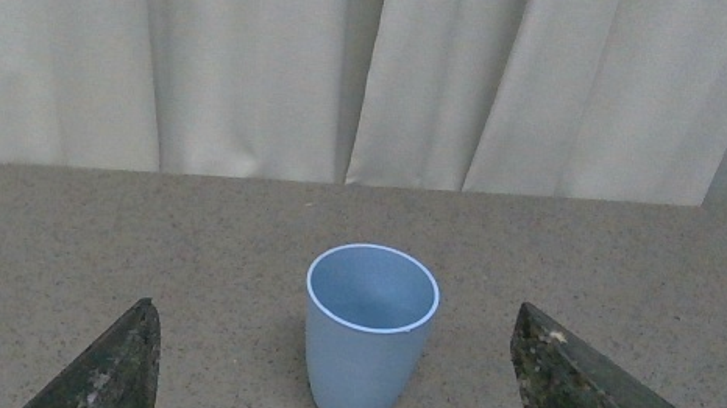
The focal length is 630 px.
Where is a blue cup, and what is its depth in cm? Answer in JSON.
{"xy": [372, 295], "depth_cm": 42.3}
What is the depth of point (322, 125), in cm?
64.8
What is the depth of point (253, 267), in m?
0.549
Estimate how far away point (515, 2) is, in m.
0.584
